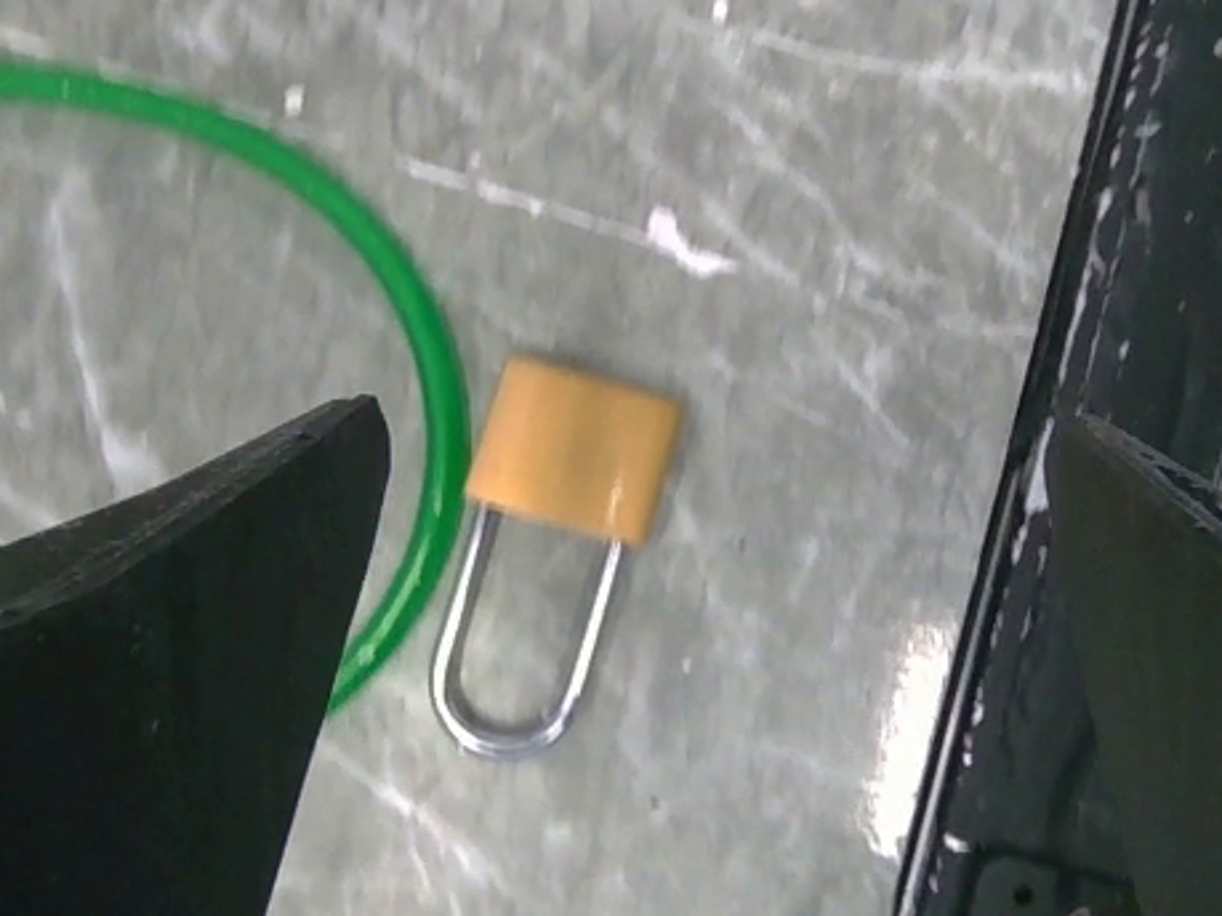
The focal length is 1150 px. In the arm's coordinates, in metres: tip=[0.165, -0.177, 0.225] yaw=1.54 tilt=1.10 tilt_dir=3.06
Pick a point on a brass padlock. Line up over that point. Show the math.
Brass padlock: pixel (568, 448)
Spot straight below the gripper: (670, 502)
Offset right in the picture ≈ -0.030 m
Offset up in the picture ≈ 0.014 m
Picture right, in the arm's axes = (cos(yaw), sin(yaw)) = (cos(1.54), sin(1.54)) = (0.031, 1.000)
Picture up, in the arm's axes = (-sin(yaw), cos(yaw)) = (-1.000, 0.031)
Move = offset right × picture right + offset up × picture up = -0.030 × (0.031, 1.000) + 0.014 × (-1.000, 0.031) = (-0.015, -0.030) m
Goal = tip + move = (0.165, -0.177) + (-0.015, -0.030) = (0.150, -0.207) m
Length of the move = √((-0.015)² + (-0.030)²) = 0.034 m
Lined up already (within 0.02 m)? 0.034 ≥ 0.02, so no
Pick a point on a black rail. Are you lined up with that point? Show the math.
Black rail: pixel (1207, 187)
Spot straight below the gripper: (670, 502)
Offset right in the picture ≈ 0.185 m
Offset up in the picture ≈ 0.111 m
Picture right, in the arm's axes = (cos(yaw), sin(yaw)) = (cos(1.54), sin(1.54)) = (0.031, 1.000)
Picture up, in the arm's axes = (-sin(yaw), cos(yaw)) = (-1.000, 0.031)
Move = offset right × picture right + offset up × picture up = 0.185 × (0.031, 1.000) + 0.111 × (-1.000, 0.031) = (-0.105, 0.188) m
Goal = tip + move = (0.165, -0.177) + (-0.105, 0.188) = (0.060, 0.011) m
Length of the move = √((-0.105)² + 0.188²) = 0.215 m
Lined up (within 0.02 m)? 0.215 ≥ 0.02, so no
